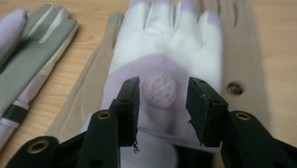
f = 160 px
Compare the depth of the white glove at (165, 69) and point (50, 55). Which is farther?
point (50, 55)
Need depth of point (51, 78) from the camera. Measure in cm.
20.7 centimeters
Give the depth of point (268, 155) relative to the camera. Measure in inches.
1.9 inches
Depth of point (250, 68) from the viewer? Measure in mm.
162 millimeters
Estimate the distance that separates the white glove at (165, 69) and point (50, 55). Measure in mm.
168 millimeters
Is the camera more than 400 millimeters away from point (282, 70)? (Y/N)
N
